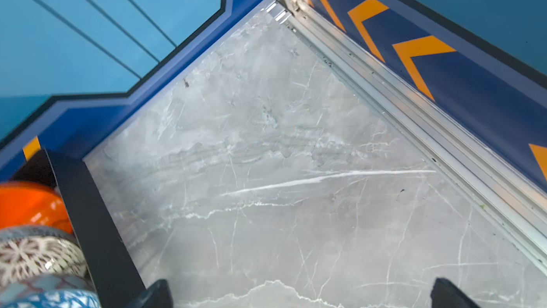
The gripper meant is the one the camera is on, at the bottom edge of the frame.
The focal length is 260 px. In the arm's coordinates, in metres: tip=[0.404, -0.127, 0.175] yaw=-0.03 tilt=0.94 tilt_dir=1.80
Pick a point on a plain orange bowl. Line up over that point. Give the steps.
Plain orange bowl: at (12, 204)
Going straight down, the gripper lands at: (358, 279)
Error right in the picture ~ -0.379 m
Error up in the picture ~ 0.073 m
Picture right, in the arm's axes = (cos(yaw), sin(yaw)) = (cos(-0.03), sin(-0.03)) = (1.000, -0.030)
Picture up, in the arm's axes = (-sin(yaw), cos(yaw)) = (0.030, 1.000)
Move = error right * picture right + error up * picture up = -0.379 * (1.000, -0.030) + 0.073 * (0.030, 1.000) = (-0.377, 0.084) m
Goal = tip + move = (0.404, -0.127) + (-0.377, 0.084) = (0.027, -0.043) m
Distance to move = sqrt((-0.377)**2 + 0.084**2) = 0.386 m
Already lined up (within 0.02 m)? 0.386 >= 0.02, so no
